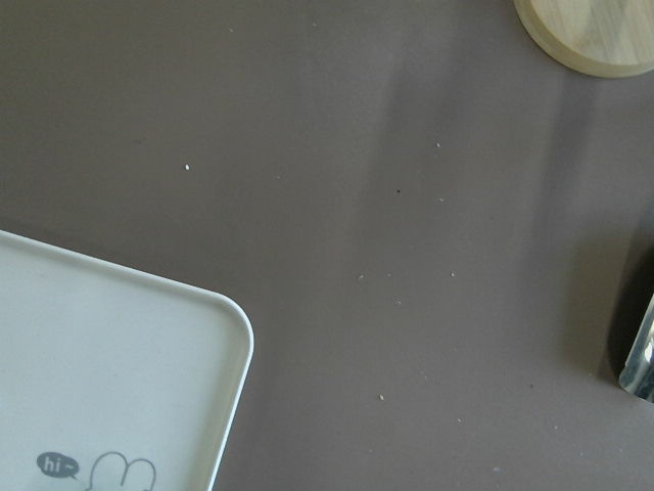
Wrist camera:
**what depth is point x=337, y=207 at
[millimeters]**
About 332 millimeters

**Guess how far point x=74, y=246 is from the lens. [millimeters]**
About 323 millimeters

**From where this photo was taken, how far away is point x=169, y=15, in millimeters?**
About 333 millimeters

